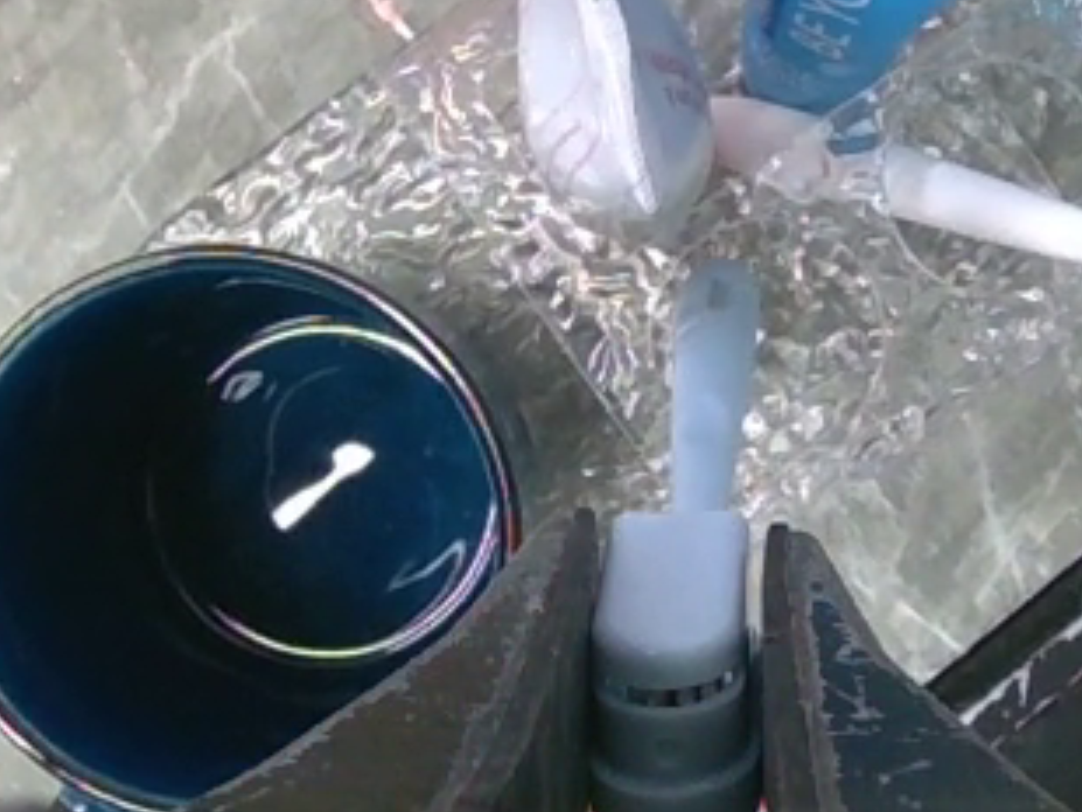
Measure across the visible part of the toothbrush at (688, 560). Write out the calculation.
Real size: about 1.2 cm
Endpoints: (607, 560), (747, 560)
Apparent size = 747 - 607 = 140 px
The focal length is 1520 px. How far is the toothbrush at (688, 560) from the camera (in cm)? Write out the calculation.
Distance = focal length * real size / apparent size = 1520 * 1.2 / 140 = 13.0 cm
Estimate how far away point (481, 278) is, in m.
0.32
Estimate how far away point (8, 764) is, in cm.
31.4
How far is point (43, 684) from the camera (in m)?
0.24
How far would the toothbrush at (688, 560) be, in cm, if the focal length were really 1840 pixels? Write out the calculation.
Distance = focal length * real size / apparent size = 1840 * 1.2 / 140 = 15.8 cm
